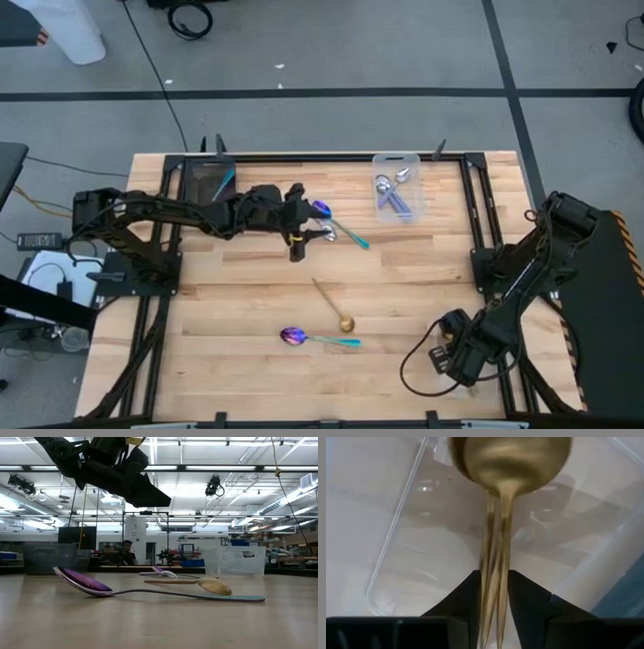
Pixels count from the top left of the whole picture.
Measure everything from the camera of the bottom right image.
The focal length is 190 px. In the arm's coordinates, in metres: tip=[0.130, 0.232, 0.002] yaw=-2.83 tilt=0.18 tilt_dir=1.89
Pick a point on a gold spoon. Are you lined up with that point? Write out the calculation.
Gold spoon: pixel (509, 460)
Where the gripper would land: (497, 573)
Error right in the picture ≈ 0.003 m
Error up in the picture ≈ 0.061 m
Picture right, in the arm's axes = (cos(yaw), sin(yaw)) = (cos(-2.83), sin(-2.83)) = (-0.952, -0.307)
Picture up, in the arm's axes = (-sin(yaw), cos(yaw)) = (0.307, -0.952)
Move = error right · picture right + error up · picture up = 0.003 · (-0.952, -0.307) + 0.061 · (0.307, -0.952) = (0.016, -0.059) m
Goal = tip + move = (0.130, 0.232) + (0.016, -0.059) = (0.146, 0.173) m
Distance to move = √(0.016² + (-0.059)²) = 0.061 m
Lined up (within 0.02 m)? 0.061 ≥ 0.02, so no
